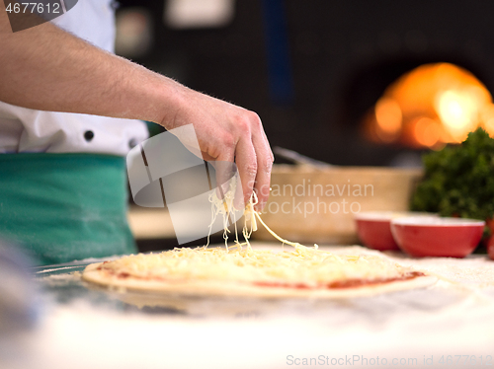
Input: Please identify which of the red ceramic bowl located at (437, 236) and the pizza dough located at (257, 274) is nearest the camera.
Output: That's the pizza dough.
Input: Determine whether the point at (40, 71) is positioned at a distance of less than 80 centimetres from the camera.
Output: Yes.
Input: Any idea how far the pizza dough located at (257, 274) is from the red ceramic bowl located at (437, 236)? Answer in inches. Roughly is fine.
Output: The distance is about 11 inches.
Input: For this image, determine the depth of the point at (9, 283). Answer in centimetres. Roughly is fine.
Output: Depth: 50 centimetres.
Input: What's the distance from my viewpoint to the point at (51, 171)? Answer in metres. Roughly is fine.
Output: Around 0.81 metres.
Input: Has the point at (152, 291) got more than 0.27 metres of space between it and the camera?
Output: Yes.
